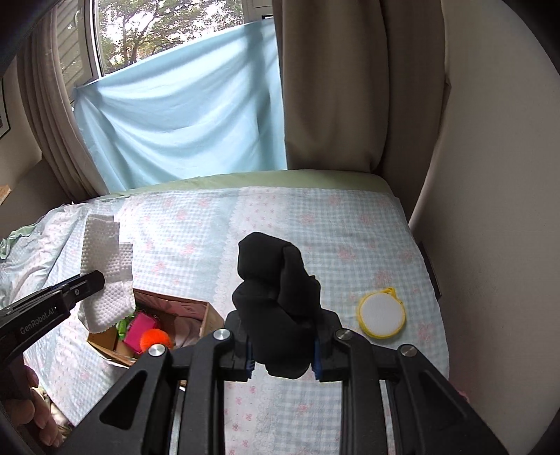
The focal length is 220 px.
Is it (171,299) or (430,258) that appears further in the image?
(430,258)

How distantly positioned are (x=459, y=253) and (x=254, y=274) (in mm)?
666

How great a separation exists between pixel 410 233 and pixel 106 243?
2.087ft

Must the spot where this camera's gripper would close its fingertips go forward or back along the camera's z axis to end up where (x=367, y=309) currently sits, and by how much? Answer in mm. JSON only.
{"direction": "forward", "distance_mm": 259}

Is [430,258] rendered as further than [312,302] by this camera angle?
Yes

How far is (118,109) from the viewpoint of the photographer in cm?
72.9

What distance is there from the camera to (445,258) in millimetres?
547

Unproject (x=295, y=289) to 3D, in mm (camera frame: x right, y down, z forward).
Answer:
(6, 20, 82)

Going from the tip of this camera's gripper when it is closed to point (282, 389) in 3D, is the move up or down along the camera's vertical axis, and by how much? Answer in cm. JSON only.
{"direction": "down", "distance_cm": 24.0}

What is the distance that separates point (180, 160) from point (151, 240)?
0.566m

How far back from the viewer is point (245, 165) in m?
1.016

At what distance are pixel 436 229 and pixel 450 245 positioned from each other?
9.8 cm

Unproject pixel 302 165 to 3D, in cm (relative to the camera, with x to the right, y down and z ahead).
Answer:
(8.5, -28.1, 79.5)

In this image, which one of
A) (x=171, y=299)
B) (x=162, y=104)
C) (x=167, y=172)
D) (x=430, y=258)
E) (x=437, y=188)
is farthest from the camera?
(x=167, y=172)

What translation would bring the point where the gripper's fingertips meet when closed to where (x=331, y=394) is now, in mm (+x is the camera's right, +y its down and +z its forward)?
(91, 244, 174)

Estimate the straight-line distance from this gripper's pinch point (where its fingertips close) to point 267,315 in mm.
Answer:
49

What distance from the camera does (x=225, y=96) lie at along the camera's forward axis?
29.55 inches

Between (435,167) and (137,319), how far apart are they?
0.993 metres

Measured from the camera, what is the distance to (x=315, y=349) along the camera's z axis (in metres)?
0.075

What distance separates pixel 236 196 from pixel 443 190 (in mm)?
698

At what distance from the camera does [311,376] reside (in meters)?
0.333

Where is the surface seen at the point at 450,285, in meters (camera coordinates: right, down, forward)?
(0.532, 0.146, 0.502)

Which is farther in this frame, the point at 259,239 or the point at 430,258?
the point at 430,258

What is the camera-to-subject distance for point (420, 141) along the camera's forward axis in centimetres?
56.9

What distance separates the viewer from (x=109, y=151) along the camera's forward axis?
926 millimetres

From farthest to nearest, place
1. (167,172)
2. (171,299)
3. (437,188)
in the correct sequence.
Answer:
1. (167,172)
2. (437,188)
3. (171,299)

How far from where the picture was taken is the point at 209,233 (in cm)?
59.6
